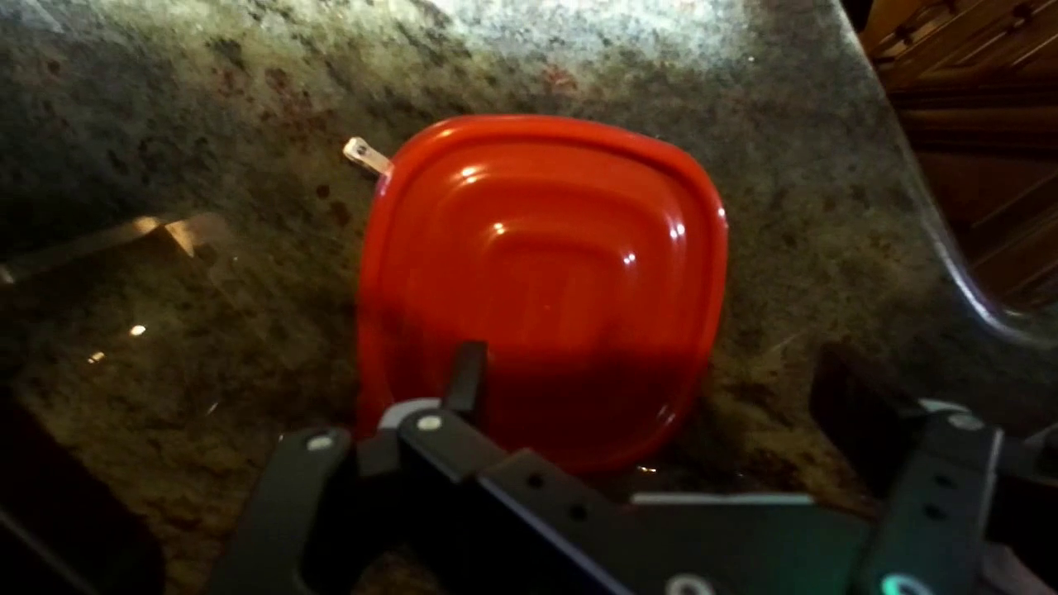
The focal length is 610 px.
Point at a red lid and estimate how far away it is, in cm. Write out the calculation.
Location: (545, 245)
Edge pixels: (362, 258), (717, 320)
Span in pixels = √((717 − 362)² + (320 − 258)²) = 360 px
Real span ≈ 15.6 cm
Distance = focal length × real span ÷ span in pixels = 610 × 15.6 ÷ 360 = 26.4 cm
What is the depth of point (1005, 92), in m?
0.589
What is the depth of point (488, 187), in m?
0.242
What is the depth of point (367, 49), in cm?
24.3
